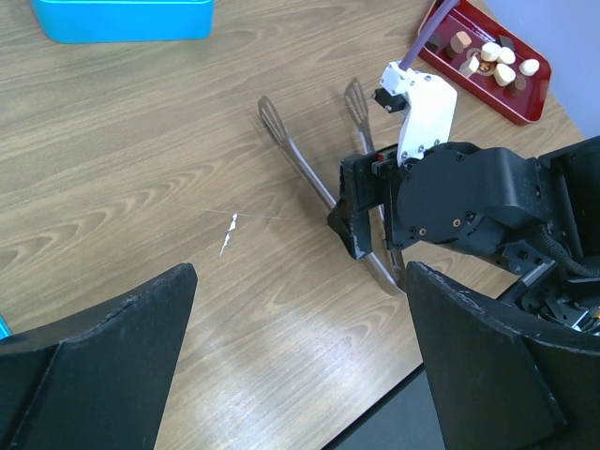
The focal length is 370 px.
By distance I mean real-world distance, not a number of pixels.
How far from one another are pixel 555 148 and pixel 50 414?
0.73m

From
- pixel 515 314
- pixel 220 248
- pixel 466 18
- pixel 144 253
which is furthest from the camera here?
pixel 466 18

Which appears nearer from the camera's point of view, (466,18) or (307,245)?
(307,245)

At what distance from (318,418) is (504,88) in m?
0.58

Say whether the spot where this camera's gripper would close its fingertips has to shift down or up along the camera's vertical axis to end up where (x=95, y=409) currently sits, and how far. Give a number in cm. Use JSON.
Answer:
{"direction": "down", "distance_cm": 2.1}

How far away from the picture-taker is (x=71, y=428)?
0.07 meters

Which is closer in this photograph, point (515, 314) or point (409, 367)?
point (515, 314)

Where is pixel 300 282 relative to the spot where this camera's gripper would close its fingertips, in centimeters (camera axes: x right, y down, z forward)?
(-0.1, 4.2, 24.8)

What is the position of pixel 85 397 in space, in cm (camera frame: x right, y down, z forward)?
(-4.5, 3.5, 7.4)

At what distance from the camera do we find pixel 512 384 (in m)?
0.07

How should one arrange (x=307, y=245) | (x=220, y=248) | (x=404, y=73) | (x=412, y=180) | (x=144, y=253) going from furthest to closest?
1. (x=307, y=245)
2. (x=220, y=248)
3. (x=144, y=253)
4. (x=404, y=73)
5. (x=412, y=180)

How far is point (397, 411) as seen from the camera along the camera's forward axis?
383 mm

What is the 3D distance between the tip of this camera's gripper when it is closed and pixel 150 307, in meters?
0.06

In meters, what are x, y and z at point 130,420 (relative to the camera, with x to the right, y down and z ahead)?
(-0.044, 0.050, 0.094)

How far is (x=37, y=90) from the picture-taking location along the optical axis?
0.37m

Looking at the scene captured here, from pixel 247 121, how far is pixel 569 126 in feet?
1.87

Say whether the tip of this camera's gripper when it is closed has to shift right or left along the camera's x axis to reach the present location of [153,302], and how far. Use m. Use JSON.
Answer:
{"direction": "left", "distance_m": 0.042}

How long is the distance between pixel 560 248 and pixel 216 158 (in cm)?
33.1

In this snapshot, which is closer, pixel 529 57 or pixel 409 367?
pixel 409 367

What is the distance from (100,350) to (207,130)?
372 mm

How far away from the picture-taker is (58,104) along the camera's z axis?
376mm

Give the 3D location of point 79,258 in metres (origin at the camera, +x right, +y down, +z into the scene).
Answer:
(-0.209, 0.028, 0.339)

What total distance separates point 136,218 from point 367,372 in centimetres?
28.8

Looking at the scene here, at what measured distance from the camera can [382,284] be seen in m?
0.42

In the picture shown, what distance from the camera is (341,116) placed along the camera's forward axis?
485 mm

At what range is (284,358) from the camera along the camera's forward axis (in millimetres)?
368

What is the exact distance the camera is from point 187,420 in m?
0.33
